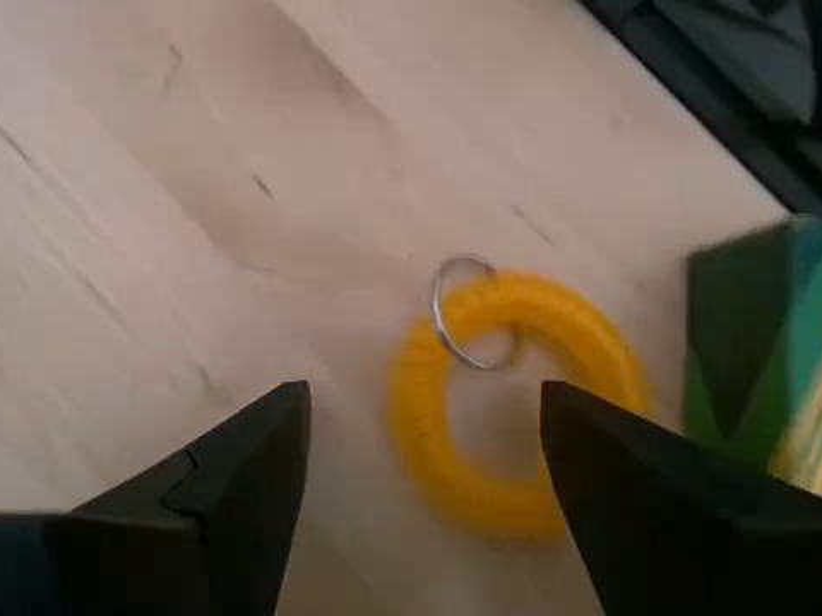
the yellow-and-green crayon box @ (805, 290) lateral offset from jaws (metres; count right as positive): 0.062
